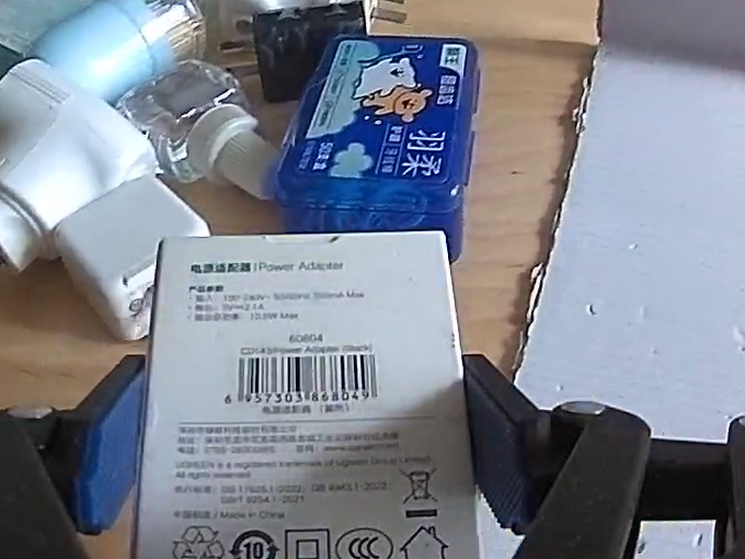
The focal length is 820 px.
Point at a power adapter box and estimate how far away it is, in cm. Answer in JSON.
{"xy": [304, 432], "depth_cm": 11.8}
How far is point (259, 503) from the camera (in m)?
0.112
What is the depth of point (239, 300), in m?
0.133
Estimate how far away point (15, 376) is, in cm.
24.1
